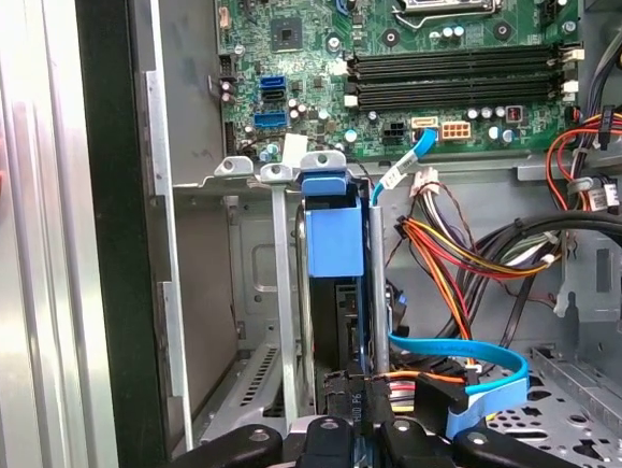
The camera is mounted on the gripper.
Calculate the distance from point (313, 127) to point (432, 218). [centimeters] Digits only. 10.6
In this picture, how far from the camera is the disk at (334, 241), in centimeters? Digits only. 16.6
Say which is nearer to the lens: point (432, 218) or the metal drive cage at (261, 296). point (432, 218)
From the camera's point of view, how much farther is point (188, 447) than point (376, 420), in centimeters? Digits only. 4.5
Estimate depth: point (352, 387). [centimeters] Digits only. 15.8
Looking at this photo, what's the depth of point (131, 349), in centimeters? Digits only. 15.8
